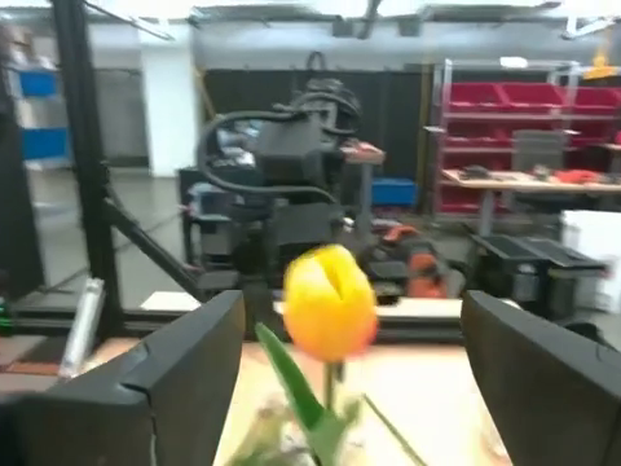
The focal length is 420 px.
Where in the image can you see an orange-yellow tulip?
[327, 304]

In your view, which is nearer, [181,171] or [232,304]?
[232,304]

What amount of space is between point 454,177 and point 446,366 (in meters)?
2.858

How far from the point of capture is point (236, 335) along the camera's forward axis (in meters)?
0.096

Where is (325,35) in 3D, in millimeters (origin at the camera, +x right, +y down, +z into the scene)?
(167, -2210, 4669)

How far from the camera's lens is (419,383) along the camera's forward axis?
0.584 m

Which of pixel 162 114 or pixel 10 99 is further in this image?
pixel 162 114

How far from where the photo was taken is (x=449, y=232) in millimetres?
3782

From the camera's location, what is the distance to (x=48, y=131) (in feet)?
12.173

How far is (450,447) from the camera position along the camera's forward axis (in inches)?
18.53

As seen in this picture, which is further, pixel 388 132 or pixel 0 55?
pixel 388 132

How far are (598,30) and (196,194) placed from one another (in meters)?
4.472

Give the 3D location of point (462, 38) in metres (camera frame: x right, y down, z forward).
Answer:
(1.655, -2.120, 4.504)

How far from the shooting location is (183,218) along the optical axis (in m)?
2.777

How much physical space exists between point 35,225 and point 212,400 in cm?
335.0

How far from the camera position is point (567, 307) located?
206.3cm

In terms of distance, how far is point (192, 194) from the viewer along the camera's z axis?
267.9cm

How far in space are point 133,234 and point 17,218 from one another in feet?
8.462
